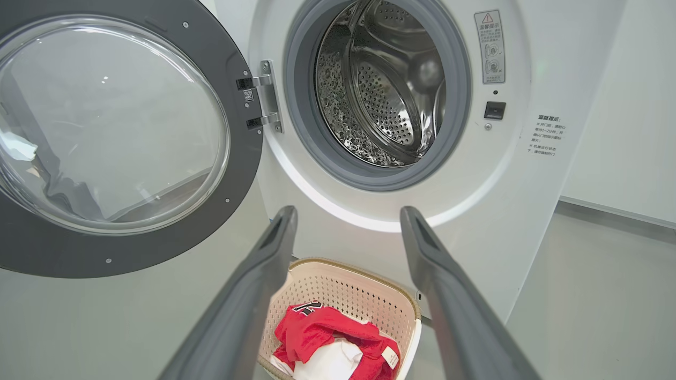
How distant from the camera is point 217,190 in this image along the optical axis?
18.26 inches

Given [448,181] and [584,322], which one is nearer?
[448,181]

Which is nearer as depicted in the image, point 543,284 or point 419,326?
point 419,326

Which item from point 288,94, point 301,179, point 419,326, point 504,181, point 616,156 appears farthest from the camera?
point 616,156

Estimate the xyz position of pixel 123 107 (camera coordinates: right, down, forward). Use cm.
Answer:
(-27.7, -10.6, 32.9)

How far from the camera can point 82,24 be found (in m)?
0.285

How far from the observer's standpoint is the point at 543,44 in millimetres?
252

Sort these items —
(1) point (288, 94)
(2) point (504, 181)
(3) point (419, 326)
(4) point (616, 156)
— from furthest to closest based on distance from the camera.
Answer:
1. (4) point (616, 156)
2. (1) point (288, 94)
3. (3) point (419, 326)
4. (2) point (504, 181)

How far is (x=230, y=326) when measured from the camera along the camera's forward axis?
0.186 ft

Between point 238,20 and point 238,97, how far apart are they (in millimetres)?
131

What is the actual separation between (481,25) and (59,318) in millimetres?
1050

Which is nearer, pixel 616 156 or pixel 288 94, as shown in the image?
pixel 288 94

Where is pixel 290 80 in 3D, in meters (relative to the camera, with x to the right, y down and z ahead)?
(-0.084, -0.194, 0.464)

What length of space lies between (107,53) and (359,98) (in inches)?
23.36

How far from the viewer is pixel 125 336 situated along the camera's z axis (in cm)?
57.6

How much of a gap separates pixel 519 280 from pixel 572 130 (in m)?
0.232

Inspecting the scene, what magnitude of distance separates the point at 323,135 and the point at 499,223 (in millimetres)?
352

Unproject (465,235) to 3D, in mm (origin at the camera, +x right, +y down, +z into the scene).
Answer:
(193, 69, 399)

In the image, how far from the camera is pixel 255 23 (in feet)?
1.425

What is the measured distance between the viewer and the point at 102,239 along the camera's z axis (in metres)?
0.361

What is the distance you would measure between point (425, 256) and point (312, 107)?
0.493 metres

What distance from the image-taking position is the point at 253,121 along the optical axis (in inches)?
19.52

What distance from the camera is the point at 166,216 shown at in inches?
16.25
